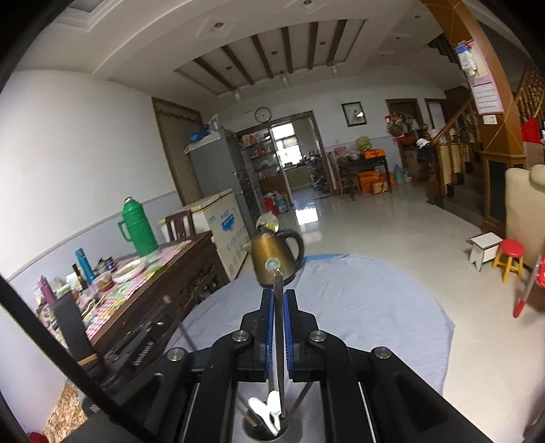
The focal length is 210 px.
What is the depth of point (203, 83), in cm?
264.0
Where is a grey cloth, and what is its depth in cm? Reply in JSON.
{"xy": [364, 300], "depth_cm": 57.6}
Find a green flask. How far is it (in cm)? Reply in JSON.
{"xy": [135, 220], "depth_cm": 87.7}
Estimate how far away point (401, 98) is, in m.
3.558
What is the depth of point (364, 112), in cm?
389.9
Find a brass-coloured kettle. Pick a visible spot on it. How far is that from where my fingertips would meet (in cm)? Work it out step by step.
Where the fingertips would meet: at (276, 297), depth ≈ 12.9 cm
Brass-coloured kettle: at (269, 249), depth ≈ 76.2 cm
Ahead = object depth - fingertip depth = 76.2 - 12.9 = 63.3 cm
Right of the fingertips ≈ -1.9 cm
Down from the fingertips ≈ -0.1 cm
Total distance = √(ahead² + right² + down²) = √(63.3² + (-1.9)² + (-0.1)²) = 63.3 cm
